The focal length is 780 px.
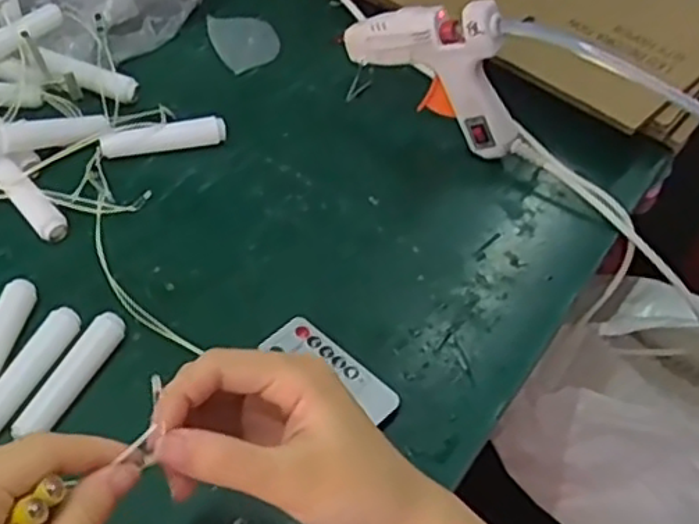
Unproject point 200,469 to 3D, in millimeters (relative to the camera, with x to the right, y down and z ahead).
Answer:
(-55, 77, 282)

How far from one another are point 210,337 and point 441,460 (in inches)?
5.96

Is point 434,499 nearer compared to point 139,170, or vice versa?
point 434,499

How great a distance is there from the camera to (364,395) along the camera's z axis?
1.477 feet

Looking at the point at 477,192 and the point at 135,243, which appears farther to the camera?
the point at 477,192

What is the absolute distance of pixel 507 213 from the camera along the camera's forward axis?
0.575 meters

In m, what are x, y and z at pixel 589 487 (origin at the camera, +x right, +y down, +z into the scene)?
(0.217, 0.207, 0.735)

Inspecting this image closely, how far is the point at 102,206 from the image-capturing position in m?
0.521

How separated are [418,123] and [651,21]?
229 millimetres

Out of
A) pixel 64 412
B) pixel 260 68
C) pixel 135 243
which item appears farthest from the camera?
pixel 260 68

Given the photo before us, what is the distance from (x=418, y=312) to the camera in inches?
19.67

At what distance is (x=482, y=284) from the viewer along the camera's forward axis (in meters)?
0.524

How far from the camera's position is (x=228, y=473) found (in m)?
0.285

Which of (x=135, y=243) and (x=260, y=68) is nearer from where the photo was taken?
(x=135, y=243)

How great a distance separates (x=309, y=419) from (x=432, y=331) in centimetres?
19.9

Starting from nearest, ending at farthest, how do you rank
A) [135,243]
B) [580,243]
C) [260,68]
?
[135,243]
[580,243]
[260,68]

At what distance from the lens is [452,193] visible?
0.580 metres

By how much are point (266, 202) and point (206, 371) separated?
10.52 inches

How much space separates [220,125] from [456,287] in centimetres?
20.8

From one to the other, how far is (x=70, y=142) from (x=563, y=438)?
1.561 ft

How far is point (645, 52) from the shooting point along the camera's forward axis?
0.683 m

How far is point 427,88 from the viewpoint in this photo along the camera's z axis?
2.014ft

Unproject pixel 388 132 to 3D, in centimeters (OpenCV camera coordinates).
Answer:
(2.8, -9.8, 61.9)
